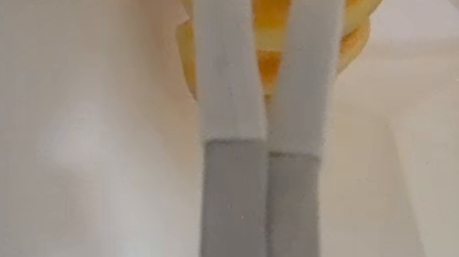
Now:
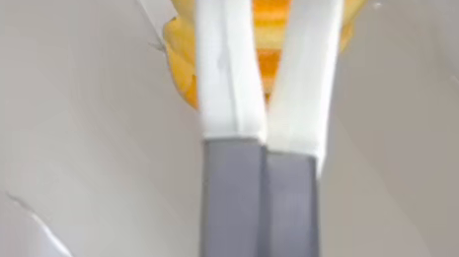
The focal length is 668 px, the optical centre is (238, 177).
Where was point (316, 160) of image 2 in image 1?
moved
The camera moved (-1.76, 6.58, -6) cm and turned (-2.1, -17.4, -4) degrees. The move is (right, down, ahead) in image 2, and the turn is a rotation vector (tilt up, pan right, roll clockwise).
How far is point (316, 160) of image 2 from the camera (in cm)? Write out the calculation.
In image 1: it moved, so can't triangulate
Depth by eye ≈ 8.1 cm
